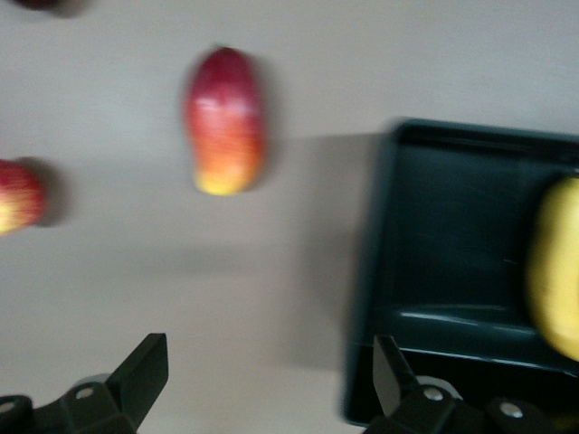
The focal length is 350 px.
left/right + up/down from the gripper's centerline to the apple
Roughly is fine.
You'd go 24 cm to the left and 7 cm up.
On which side, left or right, of the fingers is the banana?
It's right for the banana.
